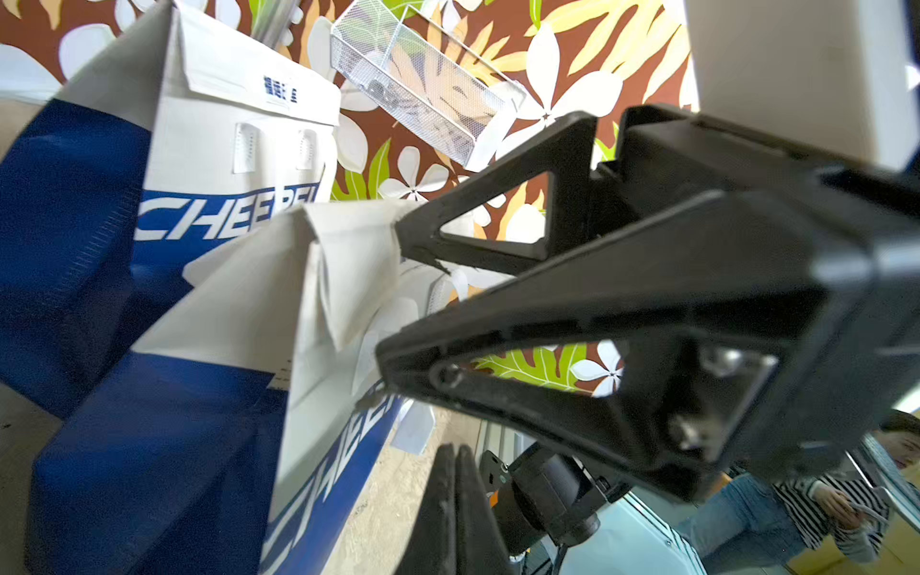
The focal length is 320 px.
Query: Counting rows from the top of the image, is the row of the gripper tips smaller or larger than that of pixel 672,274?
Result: Larger.
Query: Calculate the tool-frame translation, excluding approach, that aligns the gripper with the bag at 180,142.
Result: Left: 14.4 cm, up: 7.3 cm.
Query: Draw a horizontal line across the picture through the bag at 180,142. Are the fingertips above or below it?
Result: Below.
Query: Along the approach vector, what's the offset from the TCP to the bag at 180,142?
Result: Around 11.9 cm.
